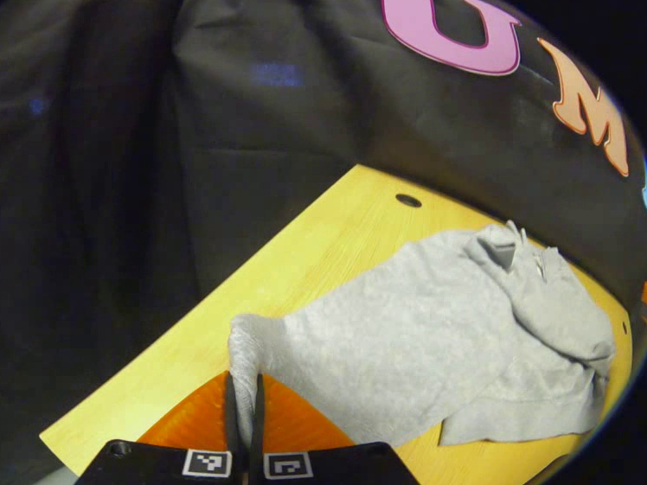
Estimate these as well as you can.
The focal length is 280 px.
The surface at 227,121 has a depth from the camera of 53.0 cm.
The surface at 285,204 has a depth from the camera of 67.0 cm.
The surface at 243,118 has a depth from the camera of 53.0 cm.
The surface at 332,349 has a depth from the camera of 20.0 cm.
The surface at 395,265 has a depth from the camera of 30.8 cm.
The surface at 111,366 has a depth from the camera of 43.0 cm.
